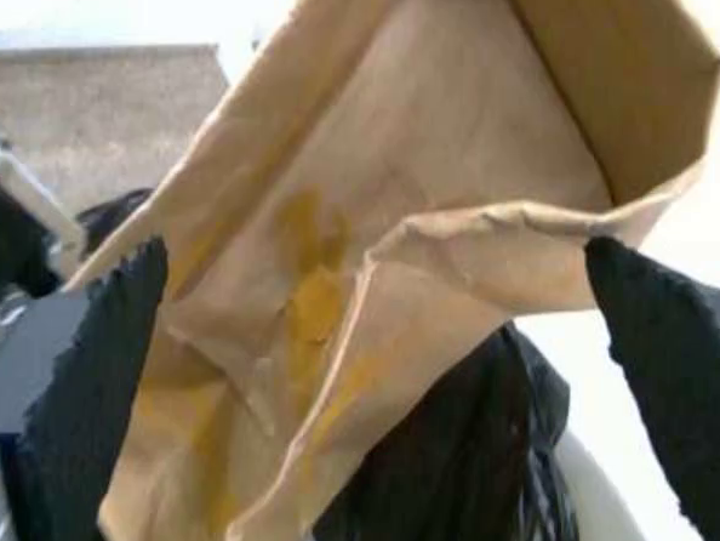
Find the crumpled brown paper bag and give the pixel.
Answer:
(430, 235)

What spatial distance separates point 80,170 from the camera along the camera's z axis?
28.24 inches

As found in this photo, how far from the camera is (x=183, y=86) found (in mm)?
872

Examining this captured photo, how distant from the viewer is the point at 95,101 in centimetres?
78.8

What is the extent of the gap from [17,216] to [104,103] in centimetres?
69.3

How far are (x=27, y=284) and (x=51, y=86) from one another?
2.248 ft

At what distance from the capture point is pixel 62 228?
0.19 m

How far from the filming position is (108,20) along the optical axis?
812mm

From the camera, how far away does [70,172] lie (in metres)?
0.71

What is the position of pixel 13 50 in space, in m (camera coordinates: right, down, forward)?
(-0.460, -0.219, 0.763)

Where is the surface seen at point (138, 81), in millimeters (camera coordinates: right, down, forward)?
(-320, -204, 841)

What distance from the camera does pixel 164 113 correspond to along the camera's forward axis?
0.83 metres

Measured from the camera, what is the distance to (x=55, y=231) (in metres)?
0.18
